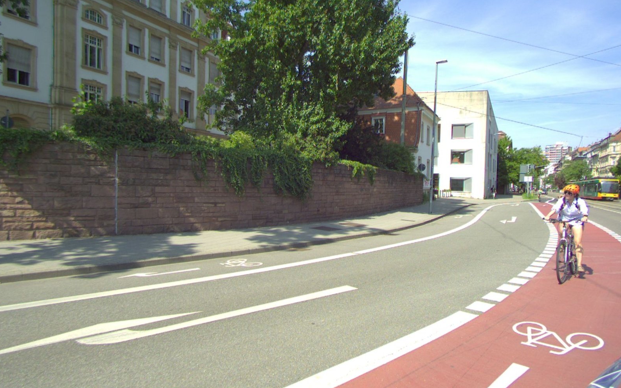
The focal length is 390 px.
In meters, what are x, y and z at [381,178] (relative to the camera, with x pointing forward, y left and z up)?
(21.60, -3.90, 0.82)

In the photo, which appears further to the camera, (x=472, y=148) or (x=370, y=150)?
(x=472, y=148)

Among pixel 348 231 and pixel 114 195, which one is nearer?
pixel 114 195

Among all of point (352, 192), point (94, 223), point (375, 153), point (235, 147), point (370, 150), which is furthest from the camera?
point (375, 153)

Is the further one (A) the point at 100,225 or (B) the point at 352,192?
(B) the point at 352,192

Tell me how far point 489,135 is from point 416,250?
48.7m

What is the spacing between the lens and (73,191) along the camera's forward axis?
31.0 feet

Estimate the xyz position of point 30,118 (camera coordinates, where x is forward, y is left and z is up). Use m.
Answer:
(25.57, 19.09, 4.99)

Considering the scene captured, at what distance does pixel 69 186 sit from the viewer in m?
9.42

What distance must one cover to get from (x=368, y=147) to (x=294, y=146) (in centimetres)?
1024

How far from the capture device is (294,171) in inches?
551

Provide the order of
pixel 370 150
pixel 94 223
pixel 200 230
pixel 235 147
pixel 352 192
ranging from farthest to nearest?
pixel 370 150 → pixel 352 192 → pixel 235 147 → pixel 200 230 → pixel 94 223

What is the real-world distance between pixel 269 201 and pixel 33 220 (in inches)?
271

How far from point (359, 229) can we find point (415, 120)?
21.6 m

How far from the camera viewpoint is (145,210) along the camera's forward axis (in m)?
10.5

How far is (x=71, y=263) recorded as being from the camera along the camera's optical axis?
6926 millimetres

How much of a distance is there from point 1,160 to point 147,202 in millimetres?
3397

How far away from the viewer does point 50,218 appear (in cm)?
921

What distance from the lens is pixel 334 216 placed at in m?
16.7

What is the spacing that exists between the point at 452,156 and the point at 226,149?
46418 millimetres

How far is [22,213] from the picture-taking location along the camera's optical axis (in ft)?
29.2

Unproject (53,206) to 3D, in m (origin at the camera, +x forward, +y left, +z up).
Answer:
(9.25, 6.31, -0.31)

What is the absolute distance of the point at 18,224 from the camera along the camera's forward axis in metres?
8.87
